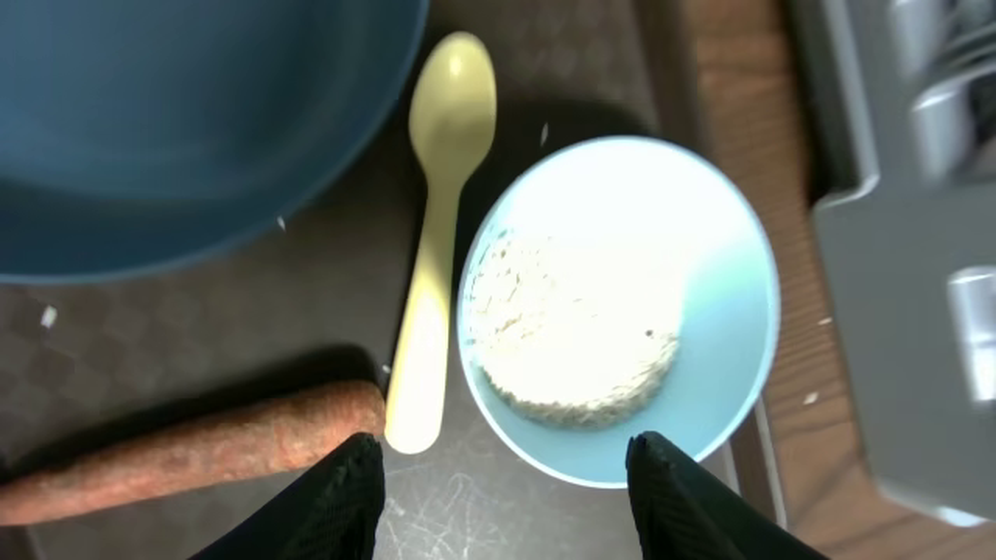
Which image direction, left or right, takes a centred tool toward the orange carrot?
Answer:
Left.
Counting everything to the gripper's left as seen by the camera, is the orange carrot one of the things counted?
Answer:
Yes.
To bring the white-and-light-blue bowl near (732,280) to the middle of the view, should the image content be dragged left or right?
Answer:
Left.
